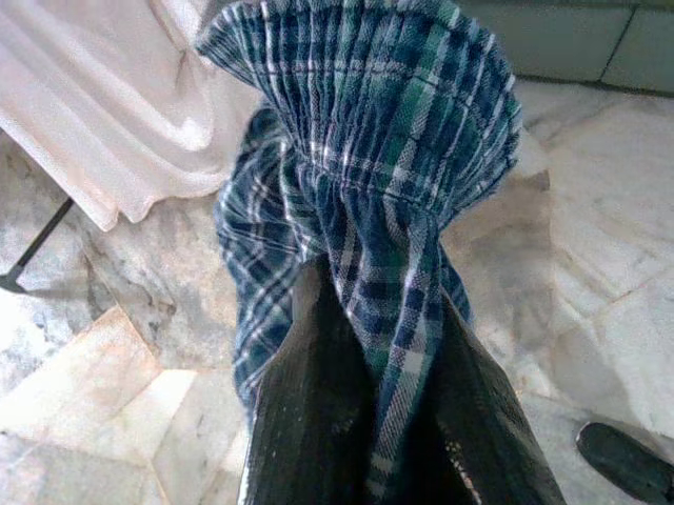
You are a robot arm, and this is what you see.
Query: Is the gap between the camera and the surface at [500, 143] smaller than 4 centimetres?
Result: no
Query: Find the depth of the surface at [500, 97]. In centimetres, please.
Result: Looks like 7.8 centimetres.
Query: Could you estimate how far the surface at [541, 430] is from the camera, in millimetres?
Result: 650 millimetres, roughly.
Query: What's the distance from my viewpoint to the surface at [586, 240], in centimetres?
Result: Somewhere near 80.4 centimetres.
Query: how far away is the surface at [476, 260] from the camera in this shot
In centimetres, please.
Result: Roughly 81.3 centimetres from the viewpoint.
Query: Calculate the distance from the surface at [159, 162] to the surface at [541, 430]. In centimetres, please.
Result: It's about 80.4 centimetres.
